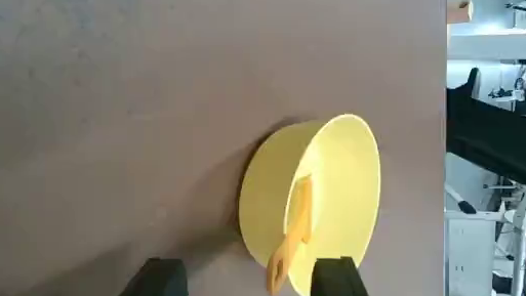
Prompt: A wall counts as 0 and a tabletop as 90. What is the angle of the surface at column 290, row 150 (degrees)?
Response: approximately 14 deg

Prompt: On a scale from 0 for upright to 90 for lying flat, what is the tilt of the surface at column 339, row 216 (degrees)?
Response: approximately 16 deg

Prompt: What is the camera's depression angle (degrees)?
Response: approximately 39 deg

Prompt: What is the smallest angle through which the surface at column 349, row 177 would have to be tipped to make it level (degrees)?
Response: approximately 74 deg

